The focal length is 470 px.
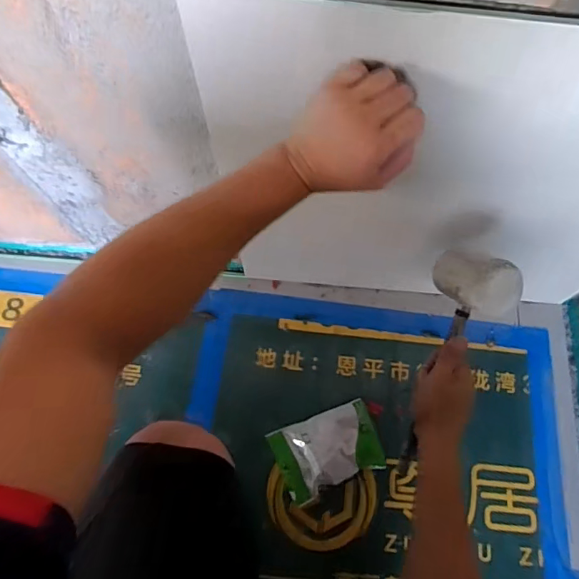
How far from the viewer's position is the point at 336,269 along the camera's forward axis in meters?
0.874

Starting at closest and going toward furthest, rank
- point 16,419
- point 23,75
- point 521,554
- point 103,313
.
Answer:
point 16,419
point 103,313
point 23,75
point 521,554

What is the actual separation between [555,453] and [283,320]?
0.509m

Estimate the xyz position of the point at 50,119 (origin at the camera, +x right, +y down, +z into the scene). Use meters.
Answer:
(-0.268, -0.192, 0.540)

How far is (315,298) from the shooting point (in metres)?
0.876

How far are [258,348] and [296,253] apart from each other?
0.604ft

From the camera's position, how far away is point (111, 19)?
15.81 inches

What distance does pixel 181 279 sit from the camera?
0.374 m

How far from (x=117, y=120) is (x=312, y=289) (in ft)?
1.508

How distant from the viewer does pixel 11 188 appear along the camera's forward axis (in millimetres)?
690

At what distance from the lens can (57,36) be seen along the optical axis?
0.429m

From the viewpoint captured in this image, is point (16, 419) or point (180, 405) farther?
point (180, 405)

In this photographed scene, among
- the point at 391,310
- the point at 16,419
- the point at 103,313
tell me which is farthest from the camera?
the point at 391,310

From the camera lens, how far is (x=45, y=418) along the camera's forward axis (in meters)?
0.300

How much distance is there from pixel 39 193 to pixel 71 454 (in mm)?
505

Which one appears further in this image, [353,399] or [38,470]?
[353,399]

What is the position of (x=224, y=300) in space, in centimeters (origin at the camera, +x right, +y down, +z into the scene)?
(-11.4, 1.8, 84.6)

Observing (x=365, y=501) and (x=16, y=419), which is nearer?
(x=16, y=419)

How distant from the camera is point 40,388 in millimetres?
303

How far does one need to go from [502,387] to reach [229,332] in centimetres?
48.8

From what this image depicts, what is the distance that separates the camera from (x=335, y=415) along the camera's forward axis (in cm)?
76.7

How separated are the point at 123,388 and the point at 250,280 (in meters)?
0.273

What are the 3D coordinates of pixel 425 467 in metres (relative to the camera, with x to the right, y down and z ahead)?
(0.153, 0.198, 0.524)
